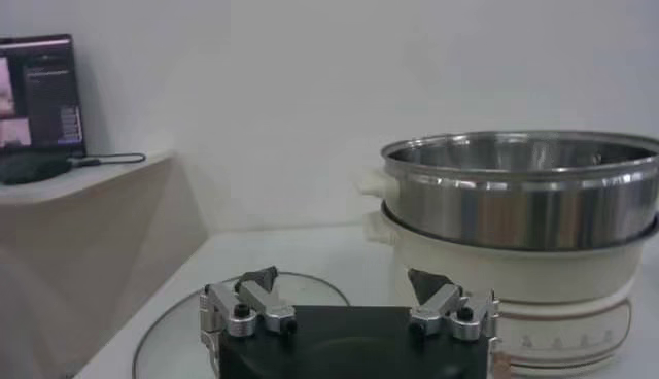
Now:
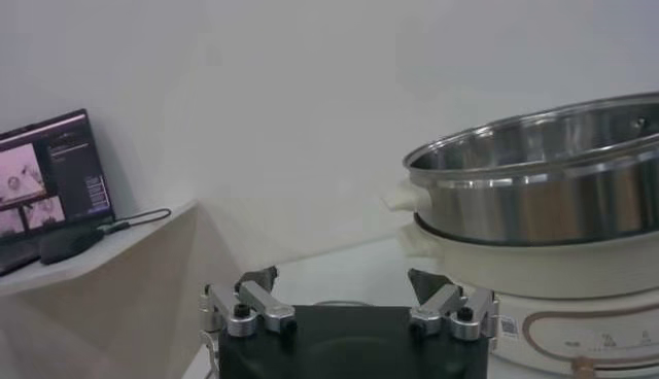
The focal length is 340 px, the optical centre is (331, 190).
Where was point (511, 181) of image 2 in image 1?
[474, 185]
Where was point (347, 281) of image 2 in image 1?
[308, 257]
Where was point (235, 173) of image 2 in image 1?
[217, 132]
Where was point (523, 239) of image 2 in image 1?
[475, 239]
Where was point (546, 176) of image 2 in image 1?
[505, 186]
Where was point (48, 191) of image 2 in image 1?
[17, 111]
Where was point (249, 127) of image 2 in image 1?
[240, 89]
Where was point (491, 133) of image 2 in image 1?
[467, 142]
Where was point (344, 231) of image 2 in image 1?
[314, 209]
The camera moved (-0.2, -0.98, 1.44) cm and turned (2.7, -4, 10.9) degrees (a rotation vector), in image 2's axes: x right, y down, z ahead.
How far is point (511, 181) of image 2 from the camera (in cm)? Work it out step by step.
In image 1: (474, 185)
Lens distortion: small
Without the rotation = (474, 185) rotated by (-2.7, 4, -10.9) degrees = (500, 171)
Shift in x = 500 − 511 = -11 px
Pixels from centre = 500 − 331 = 169 px
Depth = (focal length × move right − pixels from centre × move ahead) / shift = (340 × (-0.2) − 169 × 1.44) / (-11) = (-68 − 243.36) / (-11) = -311.36 / (-11) = 28.3 cm
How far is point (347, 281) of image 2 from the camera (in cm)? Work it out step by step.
In image 1: (308, 257)
Lens distortion: small
Without the rotation = (308, 257) rotated by (-2.7, 4, -10.9) degrees = (346, 275)
Shift in y = 275 − 281 = -6 px, too small to triangulate
Estimated depth ≈ 64.5 cm
